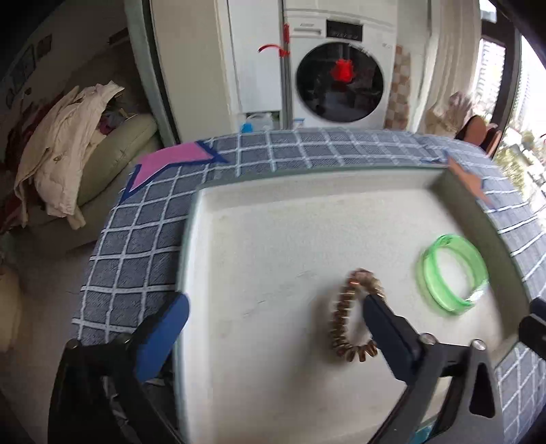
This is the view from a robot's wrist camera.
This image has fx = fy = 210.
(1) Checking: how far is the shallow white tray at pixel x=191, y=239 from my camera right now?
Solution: 148 mm
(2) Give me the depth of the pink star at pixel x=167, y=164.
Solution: 273 mm
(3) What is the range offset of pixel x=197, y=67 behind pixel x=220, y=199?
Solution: 394 mm
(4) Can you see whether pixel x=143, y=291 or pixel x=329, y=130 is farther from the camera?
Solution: Pixel x=329, y=130
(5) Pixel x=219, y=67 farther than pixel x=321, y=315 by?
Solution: 465 mm
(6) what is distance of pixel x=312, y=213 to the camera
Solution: 190 mm
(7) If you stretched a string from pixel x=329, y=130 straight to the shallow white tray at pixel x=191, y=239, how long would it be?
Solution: 271 mm
